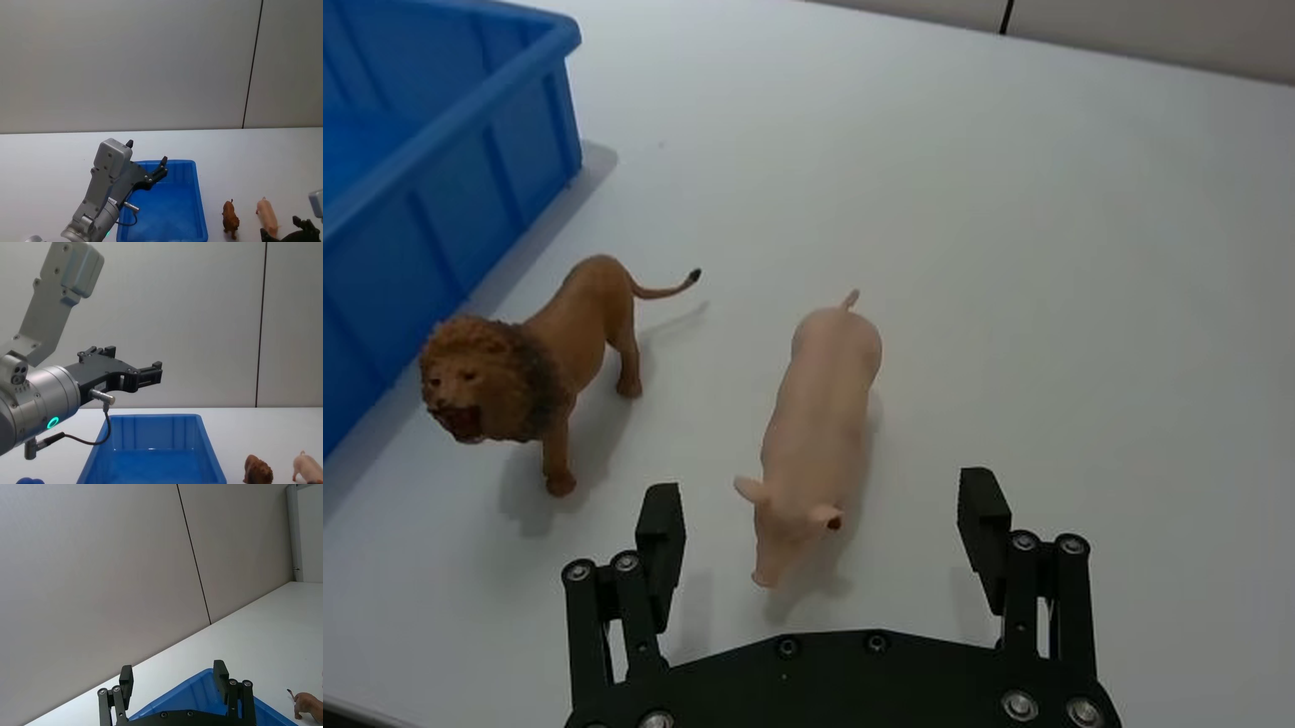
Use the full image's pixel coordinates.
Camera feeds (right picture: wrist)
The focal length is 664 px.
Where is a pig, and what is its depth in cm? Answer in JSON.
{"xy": [820, 417], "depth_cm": 19.7}
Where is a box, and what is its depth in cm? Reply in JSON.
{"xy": [454, 175], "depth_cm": 24.7}
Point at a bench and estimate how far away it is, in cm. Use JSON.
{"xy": [1107, 258], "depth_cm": 32.0}
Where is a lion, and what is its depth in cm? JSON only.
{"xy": [545, 359], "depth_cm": 18.6}
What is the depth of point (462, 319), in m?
0.173
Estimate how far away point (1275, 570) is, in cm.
21.6
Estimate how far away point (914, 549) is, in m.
0.215
